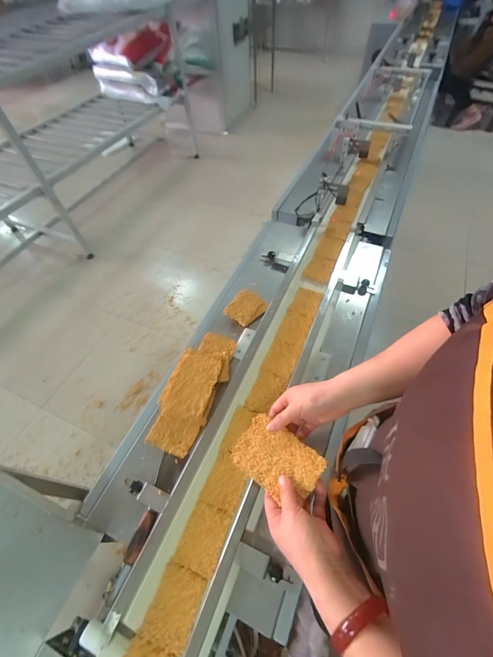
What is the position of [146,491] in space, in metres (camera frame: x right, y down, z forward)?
(-0.173, 0.282, 0.510)

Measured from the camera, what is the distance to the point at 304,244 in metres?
0.844

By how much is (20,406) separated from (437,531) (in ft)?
5.498

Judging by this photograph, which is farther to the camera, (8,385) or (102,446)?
(8,385)

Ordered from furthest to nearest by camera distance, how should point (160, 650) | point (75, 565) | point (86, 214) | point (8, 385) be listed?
point (86, 214) > point (8, 385) > point (75, 565) > point (160, 650)

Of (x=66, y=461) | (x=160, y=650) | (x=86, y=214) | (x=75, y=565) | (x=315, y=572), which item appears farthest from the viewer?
(x=86, y=214)

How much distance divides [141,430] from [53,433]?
39.01 inches

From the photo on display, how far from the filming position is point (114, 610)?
427 millimetres

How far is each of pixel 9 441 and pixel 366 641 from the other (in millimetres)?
1576

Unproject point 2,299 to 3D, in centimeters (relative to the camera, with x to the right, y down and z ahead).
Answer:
(-144.4, -17.1, 174.7)

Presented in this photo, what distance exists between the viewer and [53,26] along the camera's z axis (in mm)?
1585

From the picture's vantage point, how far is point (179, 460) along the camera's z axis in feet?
1.800

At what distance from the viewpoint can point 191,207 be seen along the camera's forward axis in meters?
1.965

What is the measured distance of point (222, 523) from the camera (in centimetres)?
48.7

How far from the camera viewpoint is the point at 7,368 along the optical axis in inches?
57.18

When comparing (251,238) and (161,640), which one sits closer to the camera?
(161,640)

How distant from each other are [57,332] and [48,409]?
417 mm

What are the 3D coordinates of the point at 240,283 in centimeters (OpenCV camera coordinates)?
(-1.6, -11.9, 77.9)

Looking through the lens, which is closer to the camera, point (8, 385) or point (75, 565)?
point (75, 565)

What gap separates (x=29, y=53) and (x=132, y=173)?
33.66 inches

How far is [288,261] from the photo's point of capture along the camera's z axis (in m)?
0.804

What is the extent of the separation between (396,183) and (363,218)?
0.264 meters

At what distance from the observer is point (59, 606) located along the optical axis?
44.7cm
